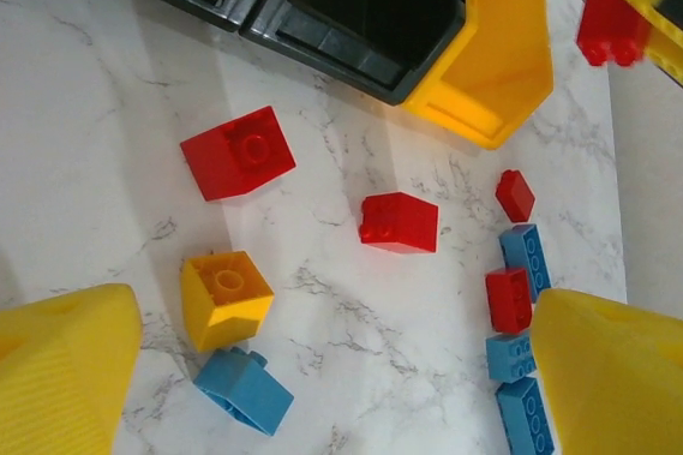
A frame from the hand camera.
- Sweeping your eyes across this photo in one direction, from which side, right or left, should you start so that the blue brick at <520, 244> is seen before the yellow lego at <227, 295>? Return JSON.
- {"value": "right"}
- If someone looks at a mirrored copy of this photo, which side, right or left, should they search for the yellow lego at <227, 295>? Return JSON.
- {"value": "right"}
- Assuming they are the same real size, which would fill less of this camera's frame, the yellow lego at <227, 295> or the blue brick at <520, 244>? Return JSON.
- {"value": "the blue brick"}
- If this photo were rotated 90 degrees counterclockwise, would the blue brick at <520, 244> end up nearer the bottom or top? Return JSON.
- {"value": "top"}
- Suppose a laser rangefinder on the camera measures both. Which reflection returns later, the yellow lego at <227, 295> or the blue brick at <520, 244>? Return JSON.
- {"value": "the blue brick"}
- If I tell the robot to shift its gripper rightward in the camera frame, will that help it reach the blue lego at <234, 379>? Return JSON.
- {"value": "no"}
